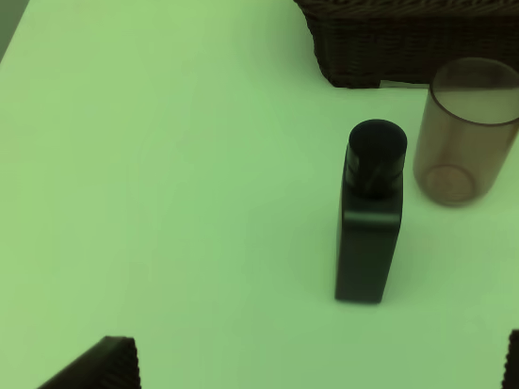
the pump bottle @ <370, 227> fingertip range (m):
0.196
